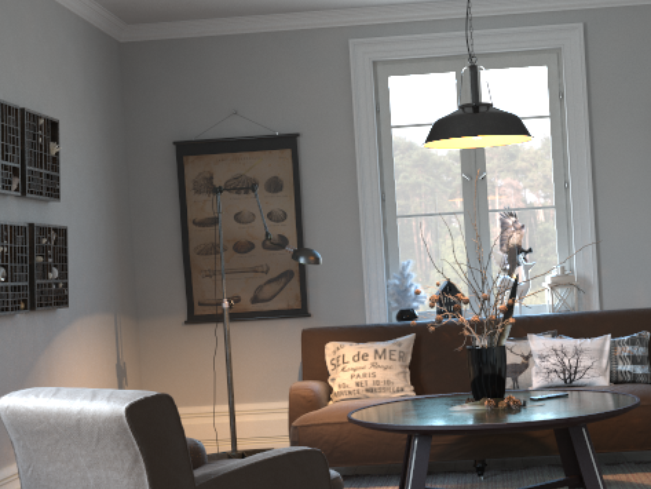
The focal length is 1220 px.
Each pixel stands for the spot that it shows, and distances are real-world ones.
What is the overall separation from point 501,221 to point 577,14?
1.34m

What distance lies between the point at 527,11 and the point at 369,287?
194 centimetres

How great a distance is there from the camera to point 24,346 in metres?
5.83

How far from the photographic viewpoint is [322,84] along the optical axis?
300 inches

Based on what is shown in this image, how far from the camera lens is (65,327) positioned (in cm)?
641

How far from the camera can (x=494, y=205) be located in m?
7.52

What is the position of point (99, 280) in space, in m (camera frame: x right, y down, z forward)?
(-1.27, 0.21, 7.03)

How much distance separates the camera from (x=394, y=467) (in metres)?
6.92

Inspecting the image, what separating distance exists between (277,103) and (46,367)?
7.88 ft

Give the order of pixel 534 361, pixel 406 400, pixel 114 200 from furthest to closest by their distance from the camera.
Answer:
pixel 114 200 > pixel 534 361 > pixel 406 400

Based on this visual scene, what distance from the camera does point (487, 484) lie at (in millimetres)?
6081

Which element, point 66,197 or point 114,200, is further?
point 114,200

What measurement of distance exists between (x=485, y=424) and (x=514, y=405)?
19.2 inches

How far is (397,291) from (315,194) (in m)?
0.79

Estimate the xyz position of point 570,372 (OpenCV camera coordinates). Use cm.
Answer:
(131, 69, 645)

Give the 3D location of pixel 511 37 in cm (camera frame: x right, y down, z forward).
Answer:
(114, -126, 747)

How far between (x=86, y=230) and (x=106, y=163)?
624 mm

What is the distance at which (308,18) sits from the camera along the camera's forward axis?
7.60 m

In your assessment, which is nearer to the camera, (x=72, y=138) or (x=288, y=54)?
(x=72, y=138)

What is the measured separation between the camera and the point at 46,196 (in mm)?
6119

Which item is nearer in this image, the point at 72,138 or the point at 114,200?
the point at 72,138

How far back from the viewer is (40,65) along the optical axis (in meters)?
6.34

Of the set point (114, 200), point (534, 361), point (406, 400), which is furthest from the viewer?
point (114, 200)
